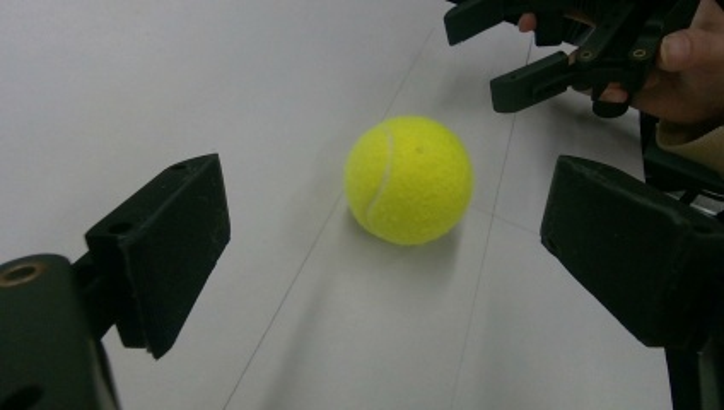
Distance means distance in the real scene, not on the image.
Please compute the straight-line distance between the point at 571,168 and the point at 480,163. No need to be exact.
About 180 mm apart.

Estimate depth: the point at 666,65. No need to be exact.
It's about 211 mm away.

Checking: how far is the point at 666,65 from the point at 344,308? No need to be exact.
It's about 228 mm.

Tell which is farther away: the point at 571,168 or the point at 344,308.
Farther: the point at 344,308

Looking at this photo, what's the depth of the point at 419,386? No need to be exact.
It's roughly 171 mm from the lens.

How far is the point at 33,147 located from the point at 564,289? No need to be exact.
approx 311 mm

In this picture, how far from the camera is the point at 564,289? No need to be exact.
Roughly 214 mm.

